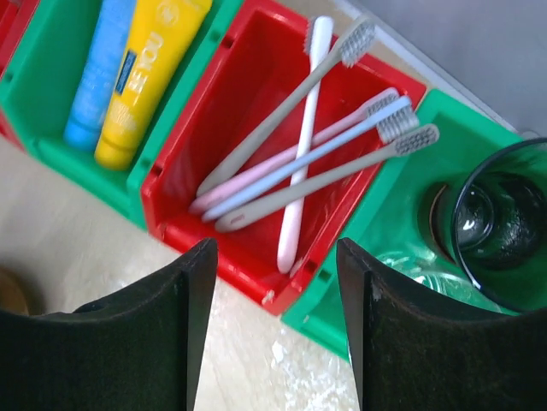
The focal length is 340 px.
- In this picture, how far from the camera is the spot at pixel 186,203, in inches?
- about 10.4 in
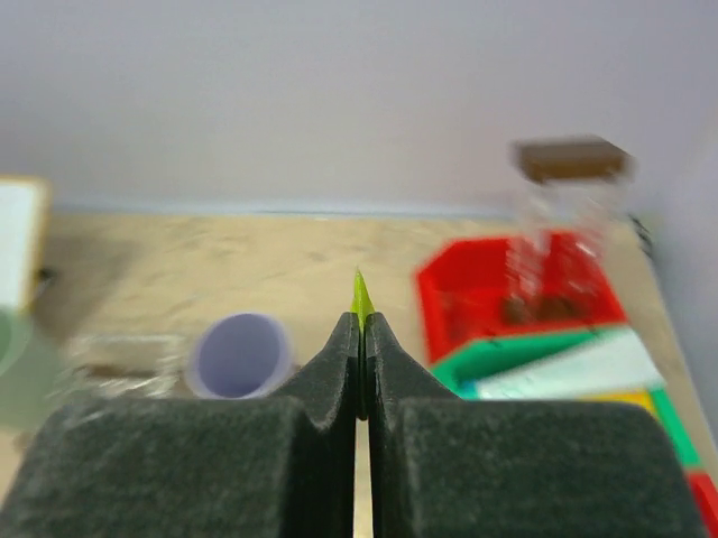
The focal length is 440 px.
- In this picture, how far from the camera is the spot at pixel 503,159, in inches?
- about 20.9 in
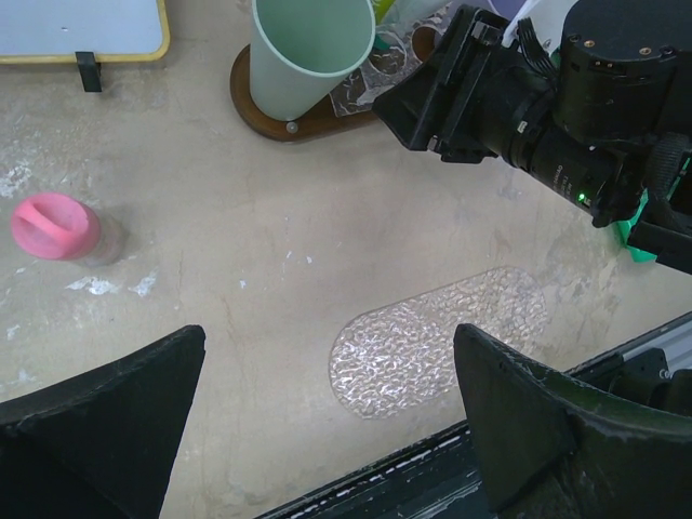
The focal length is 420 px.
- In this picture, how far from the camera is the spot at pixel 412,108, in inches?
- about 12.8 in
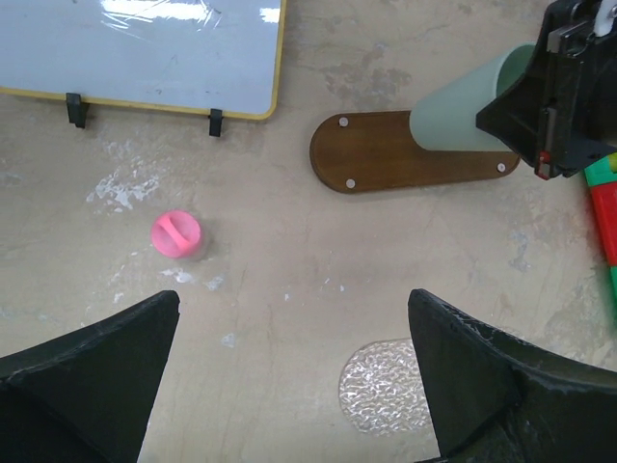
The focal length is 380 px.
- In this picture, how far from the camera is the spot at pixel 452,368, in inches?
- about 4.0 in
